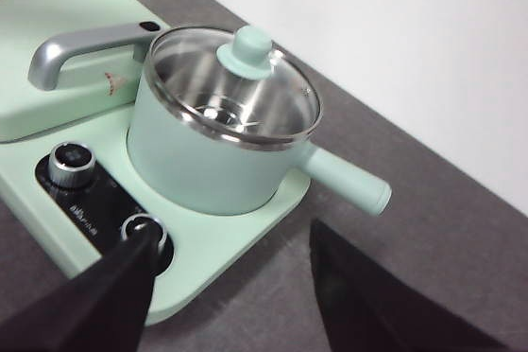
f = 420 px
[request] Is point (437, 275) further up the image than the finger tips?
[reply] No
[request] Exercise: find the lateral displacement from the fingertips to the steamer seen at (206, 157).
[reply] Left: 0.8in
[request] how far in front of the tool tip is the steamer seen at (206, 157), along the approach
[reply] 7.4in
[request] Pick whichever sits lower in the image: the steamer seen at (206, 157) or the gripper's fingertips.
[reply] The gripper's fingertips
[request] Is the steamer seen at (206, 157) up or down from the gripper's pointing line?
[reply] Down
